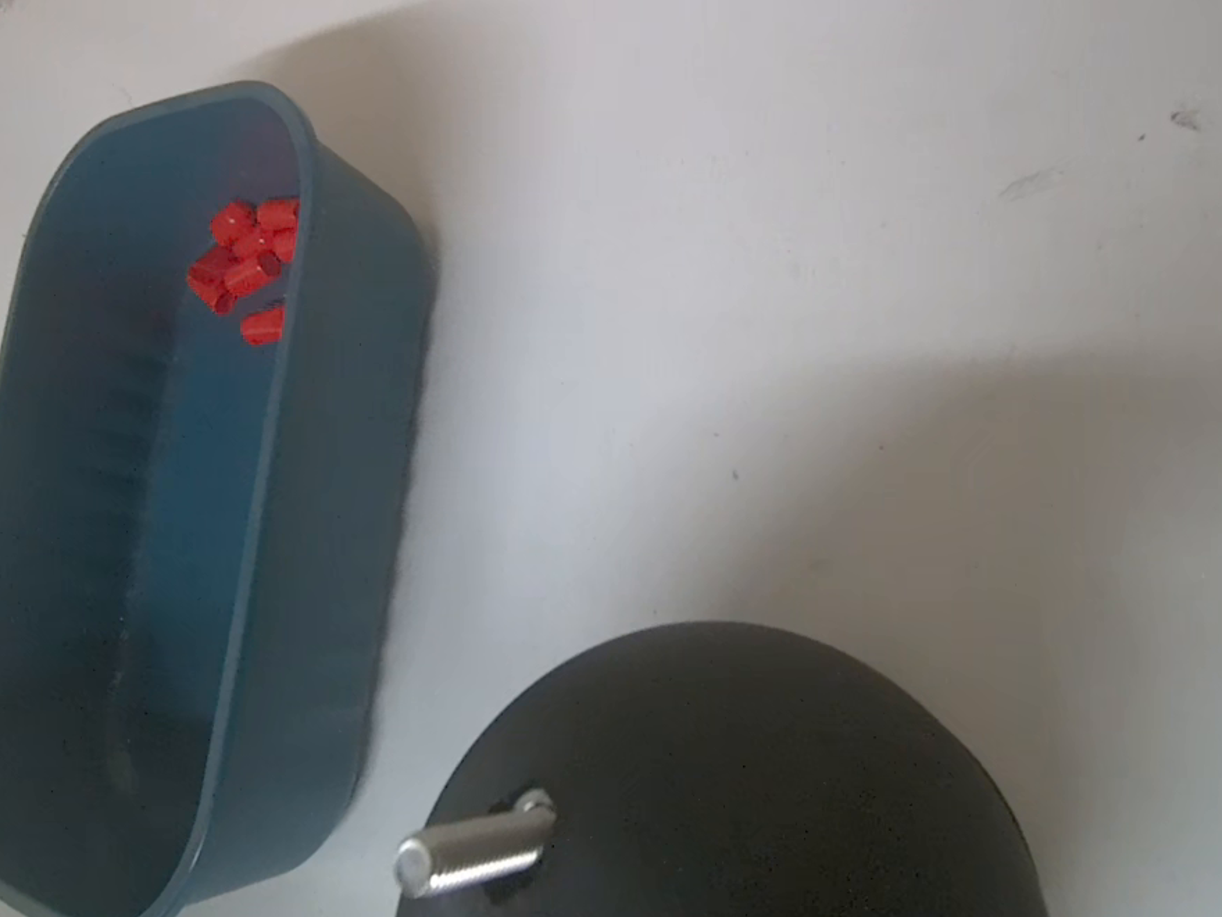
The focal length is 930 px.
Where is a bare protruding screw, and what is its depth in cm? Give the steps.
Position in the image: (479, 851)
Opposite edges: (395, 878), (556, 820)
Size in the image = √((556 − 395)² + (878 − 820)²) = 171 px
Real size ≈ 2.5 cm
Distance from the camera = focal length × real size ÷ size in the image = 930 × 2.5 ÷ 171 = 13.6 cm
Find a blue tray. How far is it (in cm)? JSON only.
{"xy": [193, 468], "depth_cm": 38.8}
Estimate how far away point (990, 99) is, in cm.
24.0
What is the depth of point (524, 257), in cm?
31.5
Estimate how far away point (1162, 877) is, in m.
0.194
